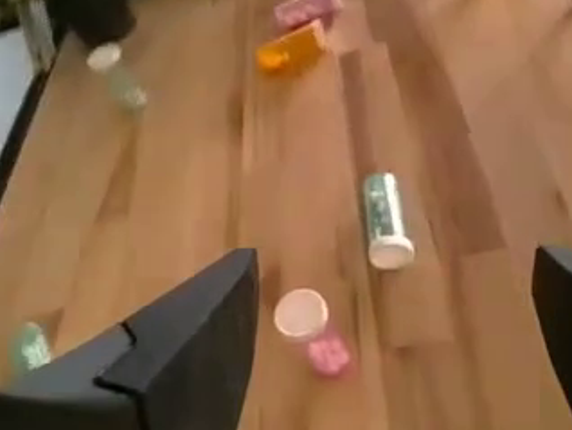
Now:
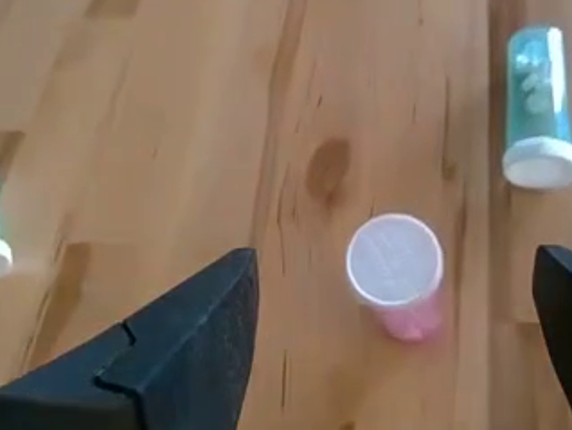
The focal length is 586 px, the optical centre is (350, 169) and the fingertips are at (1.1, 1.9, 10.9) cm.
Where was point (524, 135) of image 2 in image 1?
[376, 237]
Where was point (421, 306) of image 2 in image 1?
[334, 350]
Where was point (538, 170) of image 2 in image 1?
[388, 255]
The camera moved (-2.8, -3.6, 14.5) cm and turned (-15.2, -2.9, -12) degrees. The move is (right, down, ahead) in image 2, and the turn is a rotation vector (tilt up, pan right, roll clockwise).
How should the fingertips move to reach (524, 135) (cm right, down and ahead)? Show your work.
In image 1: (376, 237)
Lens distortion: small
With the camera's turn undone = (376, 237) rotated by (15.2, 2.9, 12) degrees = (407, 89)
Shift in x = 407 − 524 = -117 px
Pixels from centre = 407 − 350 = 57 px
Depth = (focal length × move right − pixels from centre × move ahead) ÷ shift = (586 × (-2.8) − 57 × 14.5) ÷ (-117) = (-1640.8 − 826.5) ÷ (-117) = -2467.3 ÷ (-117) = 21.1 cm
Right of the camera = (x − centre x) × depth ÷ focal length = (524 − 350) × 21.1 ÷ 586 = 6.3 cm
Down from the camera = (y − centre y) × depth ÷ focal length = (135 − 169) × 21.1 ÷ 586 = -1.2 cm
Offset = (right, down, depth) − fingertips = (6.3, -1.2, 21.1) − (1.1, 1.9, 10.9) = (5.2, -3.1, 10.2) cm
Between the fingers? no
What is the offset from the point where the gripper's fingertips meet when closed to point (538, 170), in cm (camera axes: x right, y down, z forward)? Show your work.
In image 1: (388, 255)
Lens distortion: small
With the camera's turn undone = (388, 255) rotated by (15.2, 2.9, 12) degrees = (415, 109)
Shift in x = 415 − 538 = -123 px
Pixels from centre = 415 − 350 = 65 px
Depth = (focal length × move right − pixels from centre × move ahead) ÷ shift = (586 × (-2.8) − 65 × 14.5) ÷ (-123) = (-1640.8 − 942.5) ÷ (-123) = -2583.3 ÷ (-123) = 21.0 cm
Right of the camera = (x − centre x) × depth ÷ focal length = (538 − 350) × 21.0 ÷ 586 = 6.7 cm
Down from the camera = (y − centre y) × depth ÷ focal length = (170 − 169) × 21.0 ÷ 586 = 0.0 cm
Offset = (right, down, depth) − fingertips = (6.7, 0.0, 21.0) − (1.1, 1.9, 10.9) = (5.6, -1.9, 10.1) cm
Between the fingers? no
